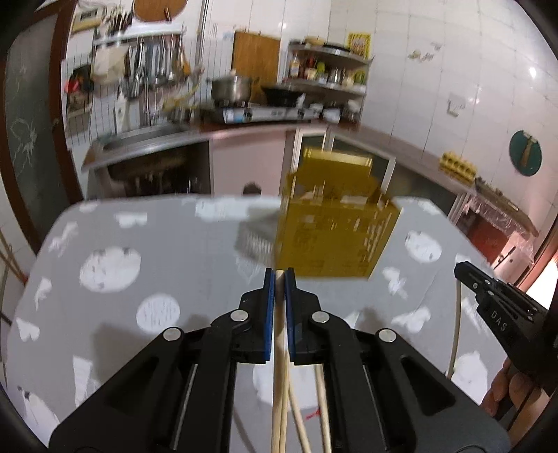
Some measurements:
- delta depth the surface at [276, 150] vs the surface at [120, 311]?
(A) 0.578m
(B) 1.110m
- B
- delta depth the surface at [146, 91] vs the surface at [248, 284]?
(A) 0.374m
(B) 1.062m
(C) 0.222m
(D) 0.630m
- D
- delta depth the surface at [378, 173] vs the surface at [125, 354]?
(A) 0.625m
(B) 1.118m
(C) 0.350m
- B
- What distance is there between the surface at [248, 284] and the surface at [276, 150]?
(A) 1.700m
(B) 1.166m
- B
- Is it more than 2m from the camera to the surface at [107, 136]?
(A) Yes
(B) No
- B
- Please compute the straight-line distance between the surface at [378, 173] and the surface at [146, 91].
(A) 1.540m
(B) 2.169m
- A
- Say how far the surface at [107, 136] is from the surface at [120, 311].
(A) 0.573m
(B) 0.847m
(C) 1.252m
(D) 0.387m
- C
